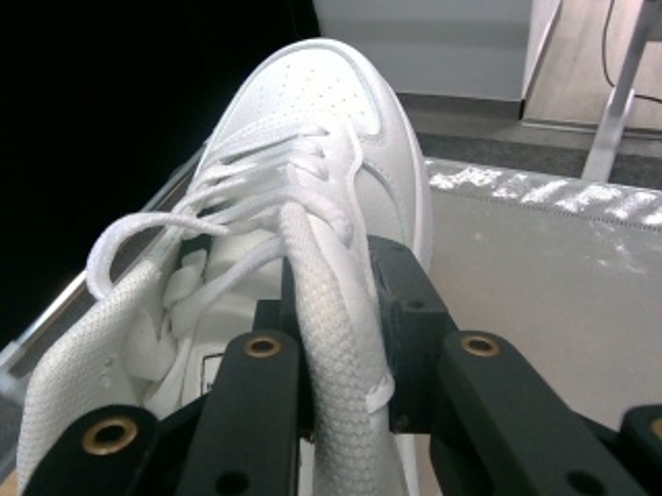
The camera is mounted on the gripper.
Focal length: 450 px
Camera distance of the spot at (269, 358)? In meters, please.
Somewhere near 0.069 meters.
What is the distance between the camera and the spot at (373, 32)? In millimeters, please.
That's 1614 millimeters.
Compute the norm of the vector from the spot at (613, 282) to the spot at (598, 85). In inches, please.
Approximately 69.2 inches.
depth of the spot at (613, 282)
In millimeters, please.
About 241 millimeters from the camera.
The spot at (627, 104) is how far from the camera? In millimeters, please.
Estimated at 1496 millimeters.
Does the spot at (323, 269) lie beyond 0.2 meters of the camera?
No.
